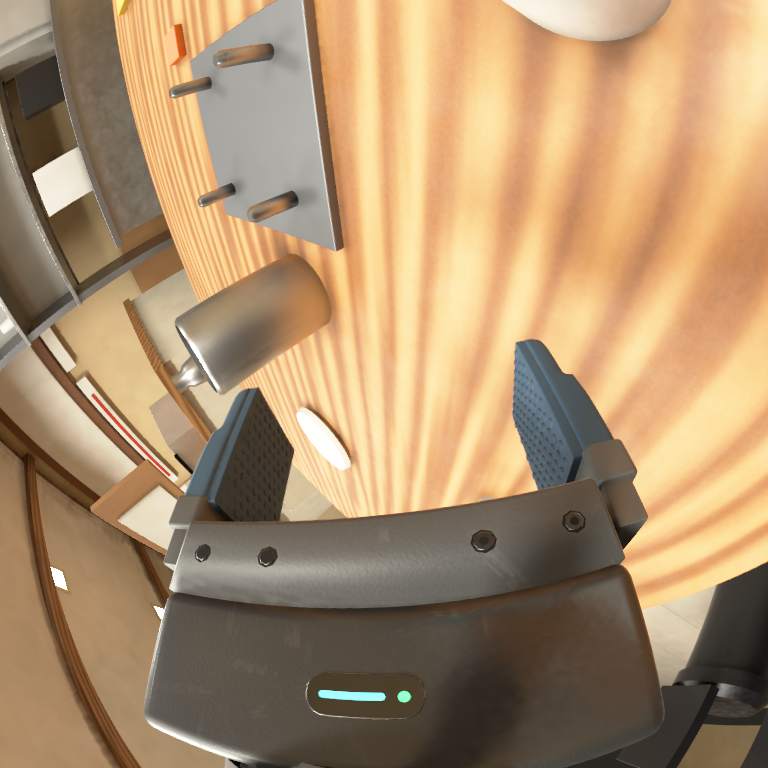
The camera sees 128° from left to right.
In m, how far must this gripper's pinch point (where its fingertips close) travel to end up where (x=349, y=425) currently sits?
0.51

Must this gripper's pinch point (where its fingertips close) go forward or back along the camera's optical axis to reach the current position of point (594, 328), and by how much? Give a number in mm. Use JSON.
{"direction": "forward", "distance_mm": 57}

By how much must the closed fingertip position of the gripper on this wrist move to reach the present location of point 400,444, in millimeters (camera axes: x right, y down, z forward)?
(22, 84, 383)

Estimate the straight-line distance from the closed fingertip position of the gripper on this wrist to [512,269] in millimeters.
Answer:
142

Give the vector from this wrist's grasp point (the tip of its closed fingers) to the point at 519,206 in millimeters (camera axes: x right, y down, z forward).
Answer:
(79, -114, 46)

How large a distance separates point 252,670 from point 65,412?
147.88 inches

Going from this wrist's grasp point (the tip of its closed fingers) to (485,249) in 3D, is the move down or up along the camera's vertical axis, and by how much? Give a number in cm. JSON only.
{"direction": "up", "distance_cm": 9.9}

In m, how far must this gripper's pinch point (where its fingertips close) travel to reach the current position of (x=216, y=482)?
0.07

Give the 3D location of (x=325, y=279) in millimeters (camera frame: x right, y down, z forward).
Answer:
(-69, -123, 389)

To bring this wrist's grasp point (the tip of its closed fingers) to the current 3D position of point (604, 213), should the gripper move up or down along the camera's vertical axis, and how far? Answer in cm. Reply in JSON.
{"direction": "up", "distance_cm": 9.8}

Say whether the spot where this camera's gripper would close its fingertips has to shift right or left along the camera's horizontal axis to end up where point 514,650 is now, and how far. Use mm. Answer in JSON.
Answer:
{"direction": "right", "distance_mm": 17}

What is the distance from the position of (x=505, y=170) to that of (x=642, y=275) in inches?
3.91

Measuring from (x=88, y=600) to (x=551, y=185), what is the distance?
3657 millimetres

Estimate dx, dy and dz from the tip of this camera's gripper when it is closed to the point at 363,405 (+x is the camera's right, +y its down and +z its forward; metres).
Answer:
(-0.034, 0.026, 0.397)

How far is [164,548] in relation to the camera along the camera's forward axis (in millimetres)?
1906

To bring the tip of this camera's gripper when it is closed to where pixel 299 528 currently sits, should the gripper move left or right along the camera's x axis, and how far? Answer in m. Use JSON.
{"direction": "left", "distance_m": 0.021}

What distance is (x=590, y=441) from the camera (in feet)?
0.24

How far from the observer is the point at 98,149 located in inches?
43.52

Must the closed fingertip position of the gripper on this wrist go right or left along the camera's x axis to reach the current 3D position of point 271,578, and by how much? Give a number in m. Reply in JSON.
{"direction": "left", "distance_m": 0.025}

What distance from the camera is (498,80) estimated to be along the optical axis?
0.13 metres
